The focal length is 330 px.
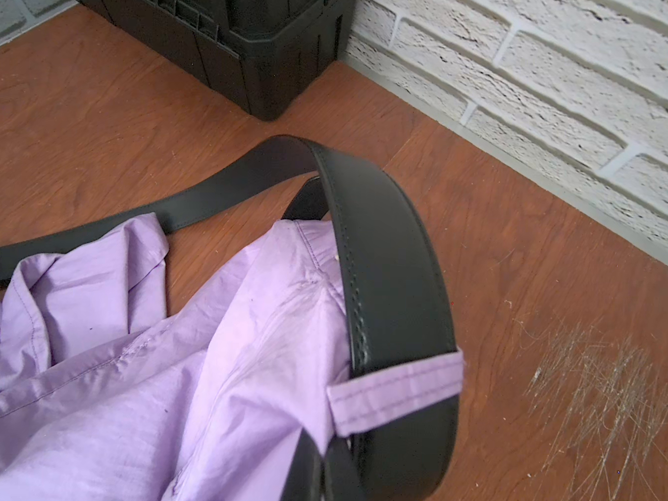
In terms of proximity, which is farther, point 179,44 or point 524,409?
point 179,44

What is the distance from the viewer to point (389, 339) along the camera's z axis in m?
0.098

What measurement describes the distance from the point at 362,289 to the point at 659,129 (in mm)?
418

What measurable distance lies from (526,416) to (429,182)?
250mm

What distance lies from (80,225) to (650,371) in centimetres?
60.1

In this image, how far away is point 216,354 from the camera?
0.210 metres

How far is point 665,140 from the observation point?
34.8cm

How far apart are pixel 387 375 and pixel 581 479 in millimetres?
325

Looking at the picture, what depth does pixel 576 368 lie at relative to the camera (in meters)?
0.335

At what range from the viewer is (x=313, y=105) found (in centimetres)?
44.3

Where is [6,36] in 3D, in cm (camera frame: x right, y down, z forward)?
(-49.6, -30.1, 49.3)

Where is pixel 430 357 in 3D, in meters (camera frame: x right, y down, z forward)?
(0.029, 0.030, 0.102)

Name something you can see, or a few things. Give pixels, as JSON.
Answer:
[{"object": "belt", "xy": [393, 271]}]

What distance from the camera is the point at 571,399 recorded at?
32.2 cm

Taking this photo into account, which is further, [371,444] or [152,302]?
[152,302]

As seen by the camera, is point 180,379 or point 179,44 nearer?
point 180,379

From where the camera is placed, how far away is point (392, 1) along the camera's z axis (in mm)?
410

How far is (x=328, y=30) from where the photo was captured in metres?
0.414
